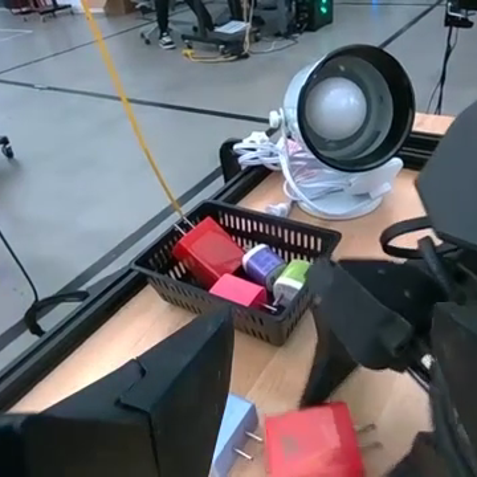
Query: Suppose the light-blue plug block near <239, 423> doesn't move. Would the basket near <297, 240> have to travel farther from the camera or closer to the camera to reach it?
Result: closer
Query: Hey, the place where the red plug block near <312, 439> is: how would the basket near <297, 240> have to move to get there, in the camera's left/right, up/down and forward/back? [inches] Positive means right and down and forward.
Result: +0.3, +4.8, -5.5
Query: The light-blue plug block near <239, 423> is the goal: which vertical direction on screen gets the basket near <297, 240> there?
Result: down
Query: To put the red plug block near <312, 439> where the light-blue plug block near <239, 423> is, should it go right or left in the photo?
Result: left
